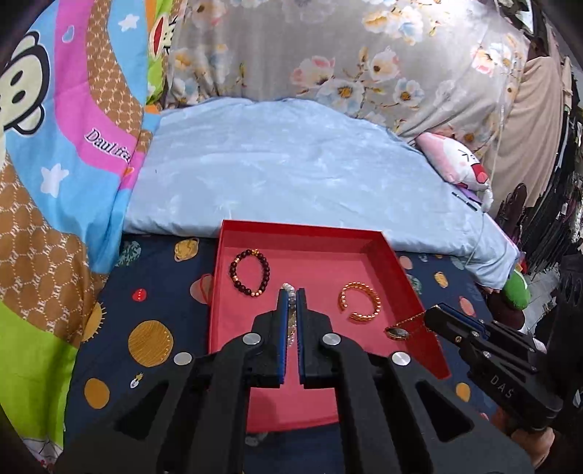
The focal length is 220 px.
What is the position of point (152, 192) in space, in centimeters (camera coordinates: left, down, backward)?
(21.9, -7.0, -30.1)

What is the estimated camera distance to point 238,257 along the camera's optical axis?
0.957 ft

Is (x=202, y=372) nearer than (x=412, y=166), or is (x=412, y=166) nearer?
(x=202, y=372)

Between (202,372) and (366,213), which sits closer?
(202,372)

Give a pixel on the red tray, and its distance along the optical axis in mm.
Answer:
[379,252], 328 mm

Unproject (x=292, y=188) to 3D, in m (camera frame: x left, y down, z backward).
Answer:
(-0.001, -0.088, -0.399)

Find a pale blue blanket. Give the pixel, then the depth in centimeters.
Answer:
(273,171), 43.0 centimeters

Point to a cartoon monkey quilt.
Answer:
(66,120)

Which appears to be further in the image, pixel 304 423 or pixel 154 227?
pixel 154 227

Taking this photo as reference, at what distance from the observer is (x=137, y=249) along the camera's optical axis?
0.269 m

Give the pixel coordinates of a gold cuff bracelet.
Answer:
(361, 302)

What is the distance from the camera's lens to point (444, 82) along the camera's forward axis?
0.713 metres

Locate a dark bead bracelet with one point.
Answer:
(250,272)

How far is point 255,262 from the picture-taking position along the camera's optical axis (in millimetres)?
296

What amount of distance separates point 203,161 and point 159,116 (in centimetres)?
31.8

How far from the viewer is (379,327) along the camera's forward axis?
25.8cm

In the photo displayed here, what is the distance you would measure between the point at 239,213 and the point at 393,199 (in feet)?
1.160

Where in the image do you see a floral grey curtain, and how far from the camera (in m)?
(328,66), 0.747 m

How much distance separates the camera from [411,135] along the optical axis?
0.954m

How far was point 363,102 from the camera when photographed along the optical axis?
34.82 inches

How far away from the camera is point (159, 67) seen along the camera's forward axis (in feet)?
1.637

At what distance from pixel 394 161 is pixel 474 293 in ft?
1.863

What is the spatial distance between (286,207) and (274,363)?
0.987ft
